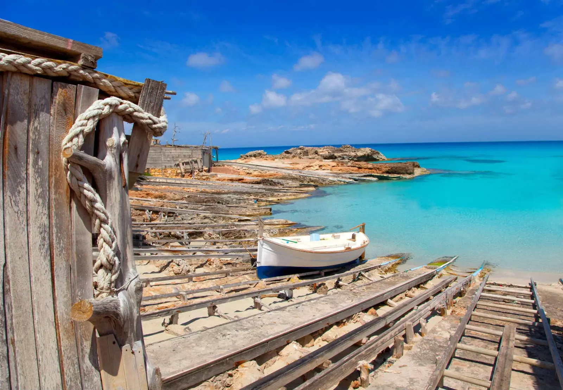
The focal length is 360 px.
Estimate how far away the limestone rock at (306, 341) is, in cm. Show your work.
Edges: (296, 340), (314, 340)
True size ~ 31.5 cm
Size in the image = 314 - 296 = 18 px
Depth = focal length * true size / size in the image = 360 * 31.5 / 18 = 630.0 cm
